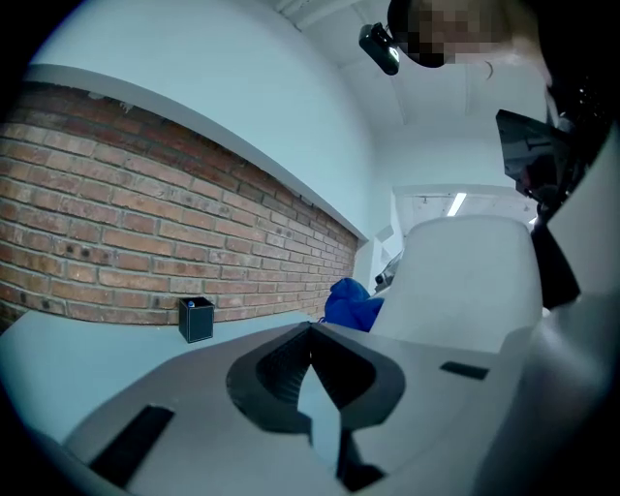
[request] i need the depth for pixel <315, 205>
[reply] 977 millimetres or so.
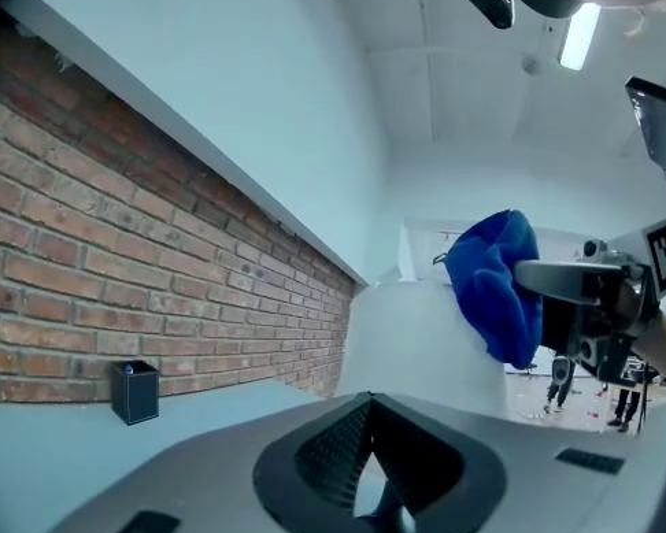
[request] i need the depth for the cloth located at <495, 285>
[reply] 126 millimetres or so.
